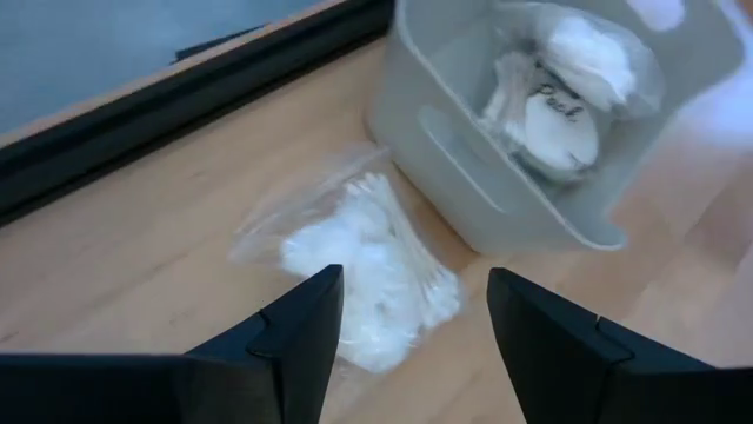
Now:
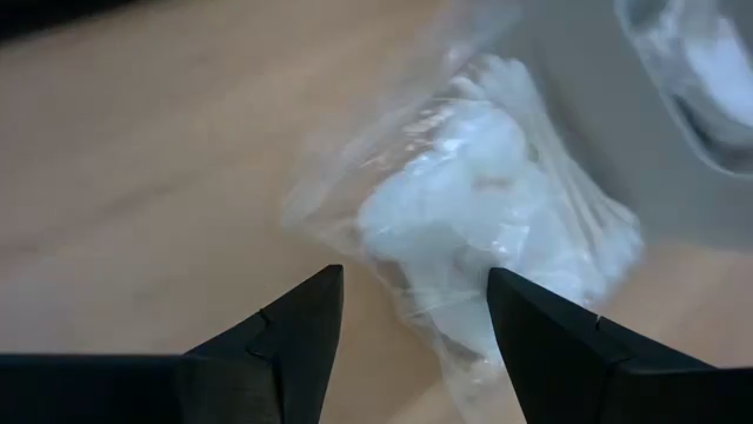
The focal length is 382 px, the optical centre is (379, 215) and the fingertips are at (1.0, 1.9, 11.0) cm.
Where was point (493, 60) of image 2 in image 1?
[368, 174]
